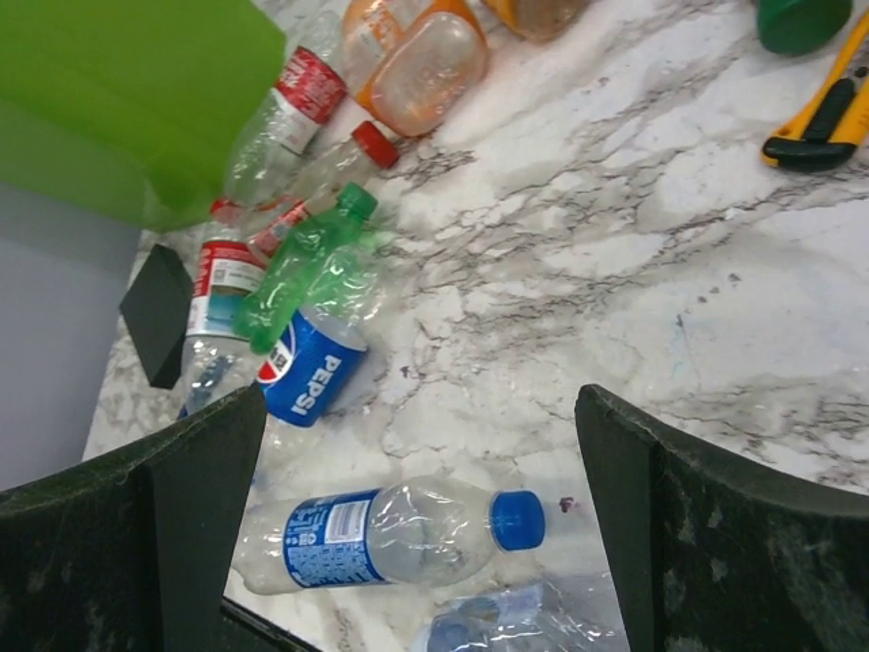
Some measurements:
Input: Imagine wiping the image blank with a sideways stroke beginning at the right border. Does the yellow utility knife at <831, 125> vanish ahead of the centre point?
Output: yes
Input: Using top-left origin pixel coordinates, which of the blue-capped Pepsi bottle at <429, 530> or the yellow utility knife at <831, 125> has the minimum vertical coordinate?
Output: the yellow utility knife
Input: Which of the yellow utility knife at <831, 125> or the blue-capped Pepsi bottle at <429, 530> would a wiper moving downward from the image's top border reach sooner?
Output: the yellow utility knife
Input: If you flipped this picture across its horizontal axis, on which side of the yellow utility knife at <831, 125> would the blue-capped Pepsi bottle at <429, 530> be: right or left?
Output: left
